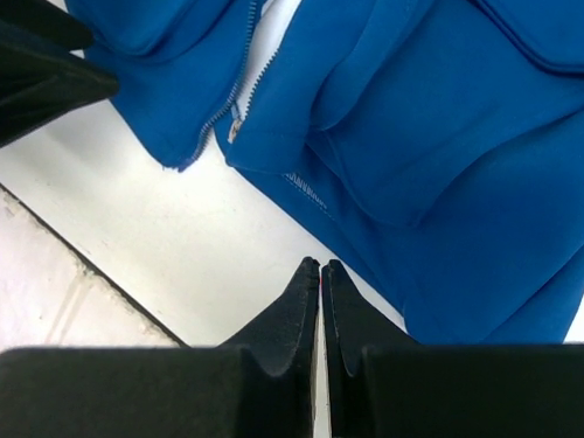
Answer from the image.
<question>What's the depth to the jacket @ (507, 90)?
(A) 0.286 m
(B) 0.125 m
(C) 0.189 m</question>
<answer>(C) 0.189 m</answer>
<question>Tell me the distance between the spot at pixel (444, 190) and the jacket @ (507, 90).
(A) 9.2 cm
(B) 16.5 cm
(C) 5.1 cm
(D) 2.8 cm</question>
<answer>(C) 5.1 cm</answer>
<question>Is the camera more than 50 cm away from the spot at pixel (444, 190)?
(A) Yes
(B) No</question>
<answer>(B) No</answer>
